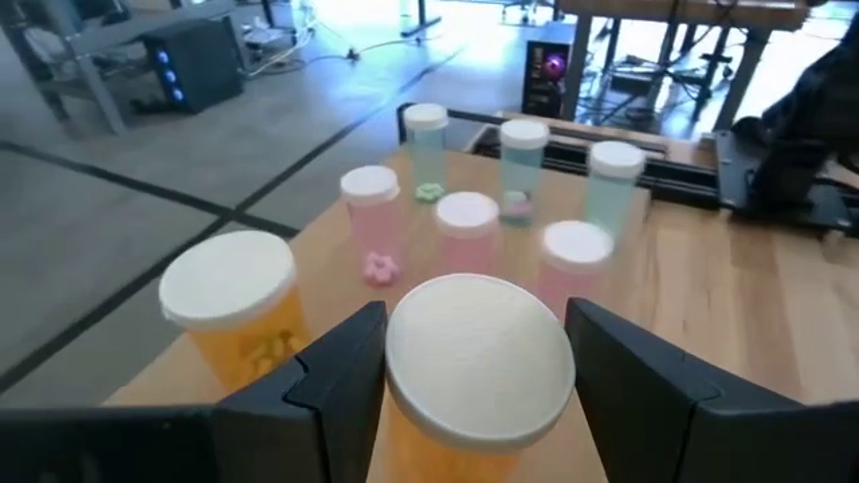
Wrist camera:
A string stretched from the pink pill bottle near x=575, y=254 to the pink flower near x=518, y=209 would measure 113 millimetres.
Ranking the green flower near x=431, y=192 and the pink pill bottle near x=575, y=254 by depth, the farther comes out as the green flower.
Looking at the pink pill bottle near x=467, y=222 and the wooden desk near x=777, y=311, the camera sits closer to the pink pill bottle.
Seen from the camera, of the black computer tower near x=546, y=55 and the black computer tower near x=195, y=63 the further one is the black computer tower near x=195, y=63.
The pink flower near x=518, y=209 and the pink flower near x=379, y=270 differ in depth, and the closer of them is the pink flower near x=379, y=270.
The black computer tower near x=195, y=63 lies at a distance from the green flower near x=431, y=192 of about 3134 millimetres.
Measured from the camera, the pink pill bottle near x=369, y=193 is 200 millimetres away.
